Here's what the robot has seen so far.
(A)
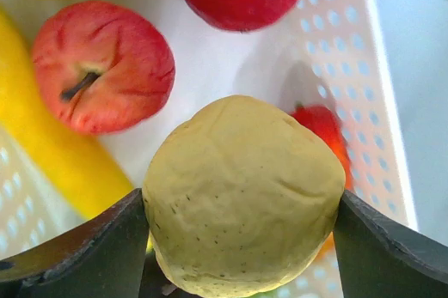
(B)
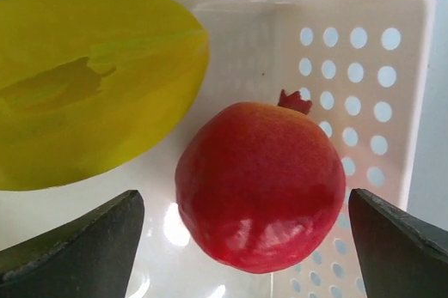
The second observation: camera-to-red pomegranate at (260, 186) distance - 13.8 cm
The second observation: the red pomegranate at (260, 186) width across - 6.9 cm
